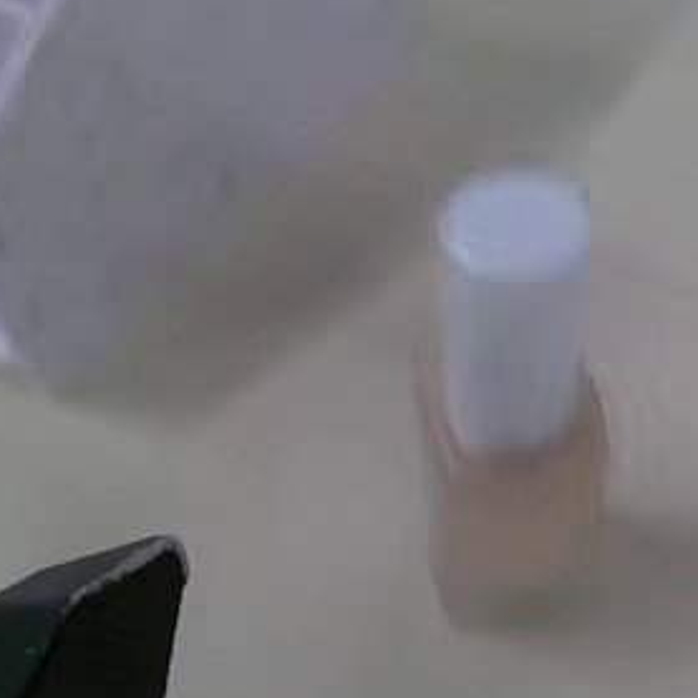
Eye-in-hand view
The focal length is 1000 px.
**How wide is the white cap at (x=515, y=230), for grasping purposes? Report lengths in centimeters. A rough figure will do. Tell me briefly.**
Somewhere near 2 cm.

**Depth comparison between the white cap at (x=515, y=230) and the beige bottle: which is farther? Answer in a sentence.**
I think the beige bottle.

